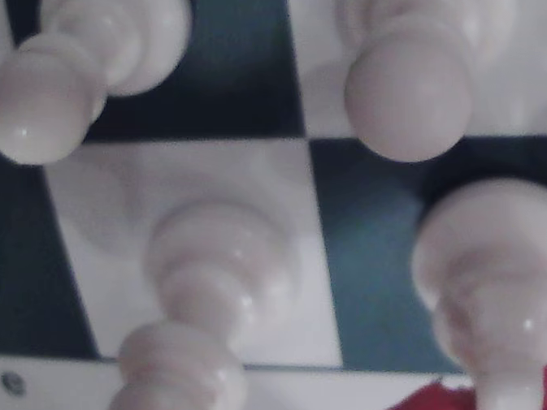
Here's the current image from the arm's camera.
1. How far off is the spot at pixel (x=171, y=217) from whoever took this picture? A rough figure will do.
Approximately 13 centimetres
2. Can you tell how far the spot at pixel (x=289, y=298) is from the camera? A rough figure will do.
Approximately 13 centimetres
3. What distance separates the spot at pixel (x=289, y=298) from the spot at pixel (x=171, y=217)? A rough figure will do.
Approximately 2 centimetres
